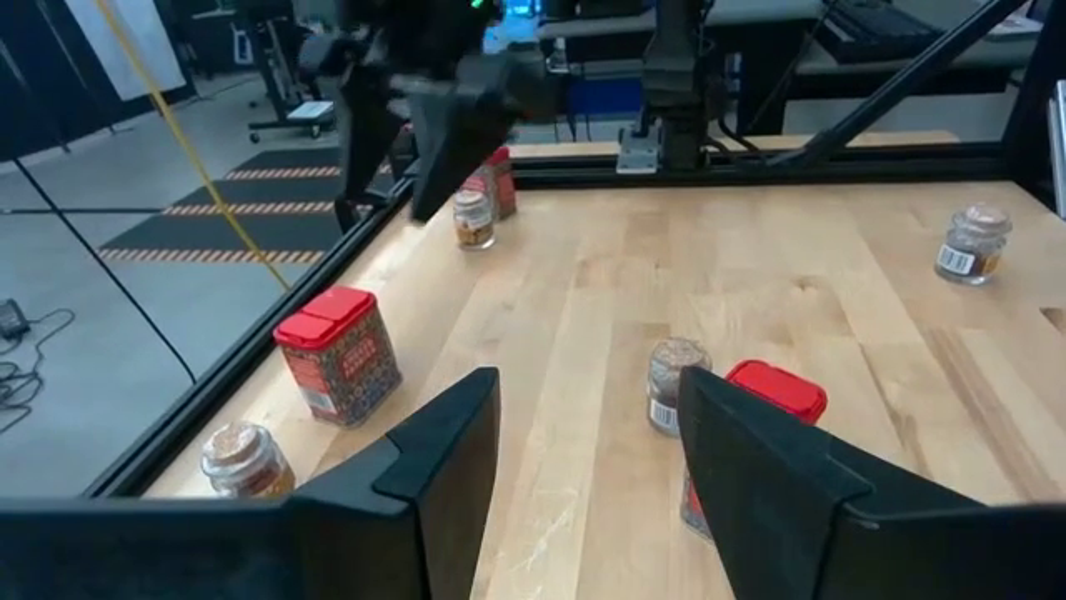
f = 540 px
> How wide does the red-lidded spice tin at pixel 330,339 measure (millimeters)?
68 mm
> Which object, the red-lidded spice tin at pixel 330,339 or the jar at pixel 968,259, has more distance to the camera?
The jar
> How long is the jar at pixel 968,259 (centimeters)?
6.5 cm
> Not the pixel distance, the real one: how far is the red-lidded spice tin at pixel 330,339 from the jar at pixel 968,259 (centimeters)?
50.7 cm
